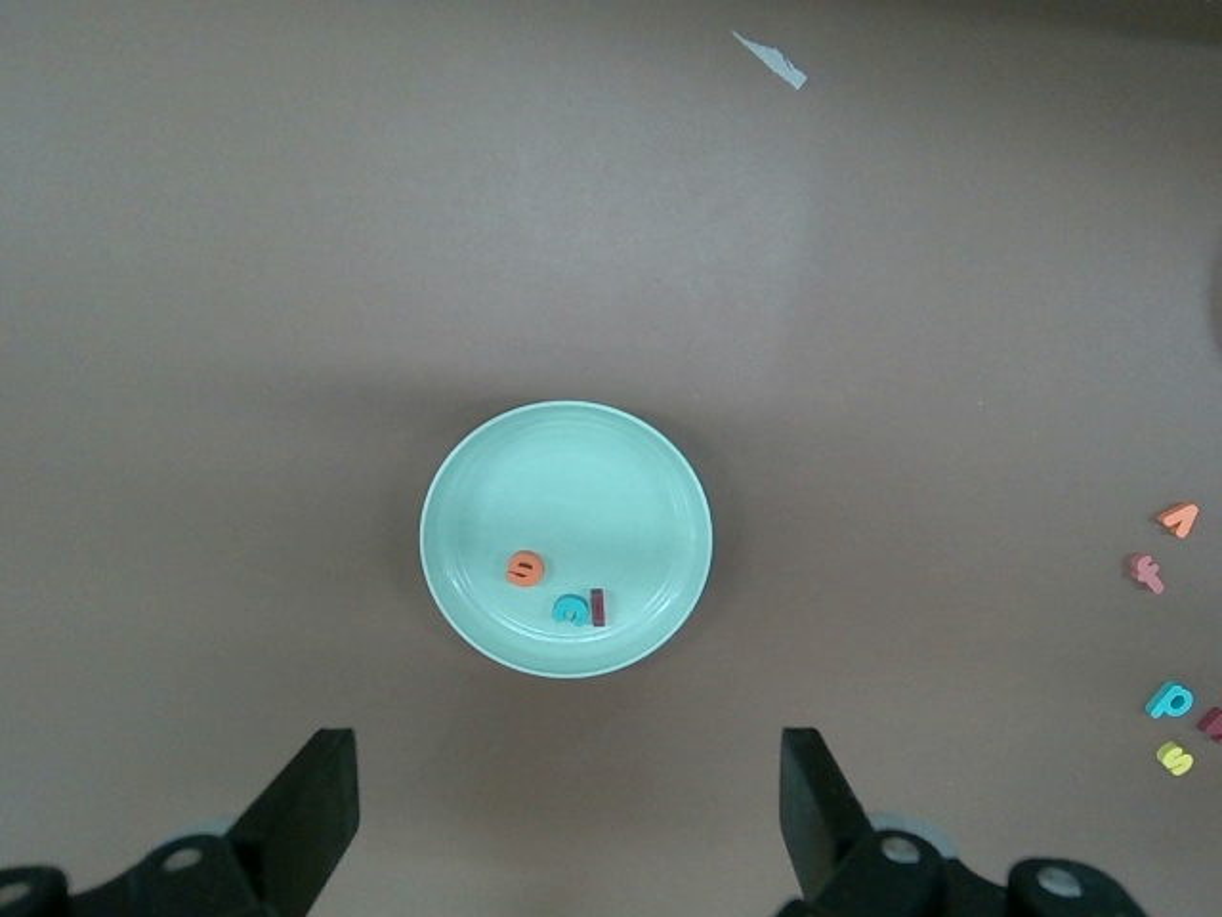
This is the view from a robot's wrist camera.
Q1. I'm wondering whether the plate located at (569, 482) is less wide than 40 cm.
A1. yes

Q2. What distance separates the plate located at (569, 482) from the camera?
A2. about 51.5 cm

